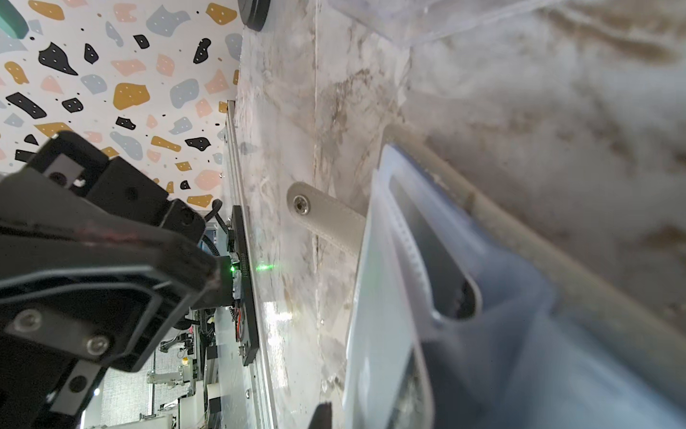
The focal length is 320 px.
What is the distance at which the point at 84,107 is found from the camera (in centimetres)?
53.6

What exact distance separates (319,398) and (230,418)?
476mm

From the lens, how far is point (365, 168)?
0.493 ft

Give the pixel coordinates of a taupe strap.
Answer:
(323, 214)

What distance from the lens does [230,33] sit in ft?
1.680

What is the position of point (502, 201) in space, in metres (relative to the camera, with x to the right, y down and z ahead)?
(0.042, -0.003, 0.084)

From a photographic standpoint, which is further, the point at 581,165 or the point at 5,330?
the point at 5,330

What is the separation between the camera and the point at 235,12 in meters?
0.493

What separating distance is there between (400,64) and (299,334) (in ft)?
0.594

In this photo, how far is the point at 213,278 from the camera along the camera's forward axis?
7.7 centimetres

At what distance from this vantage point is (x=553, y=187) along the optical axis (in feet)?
0.240

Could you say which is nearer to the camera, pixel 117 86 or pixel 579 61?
pixel 579 61

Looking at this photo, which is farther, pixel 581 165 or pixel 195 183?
pixel 195 183

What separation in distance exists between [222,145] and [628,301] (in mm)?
676

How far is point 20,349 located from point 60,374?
0.048 ft

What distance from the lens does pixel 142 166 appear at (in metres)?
0.641

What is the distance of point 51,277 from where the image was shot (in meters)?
0.073

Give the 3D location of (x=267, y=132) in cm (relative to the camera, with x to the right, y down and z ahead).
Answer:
(-7.3, -7.4, 32.4)
